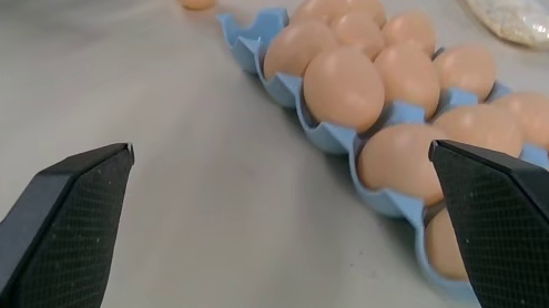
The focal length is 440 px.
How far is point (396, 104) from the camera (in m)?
0.236
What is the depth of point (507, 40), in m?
0.446
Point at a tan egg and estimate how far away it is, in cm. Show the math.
Pixel: (343, 89)
Edges: (304, 76), (382, 96)
Size in the image = sqrt((382 - 304)**2 + (96 - 76)**2) = 81 px
True size ~ 4.2 cm
Distance from the camera = focal length * true size / size in the image = 440 * 4.2 / 81 = 22.8 cm
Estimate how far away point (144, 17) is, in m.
0.348
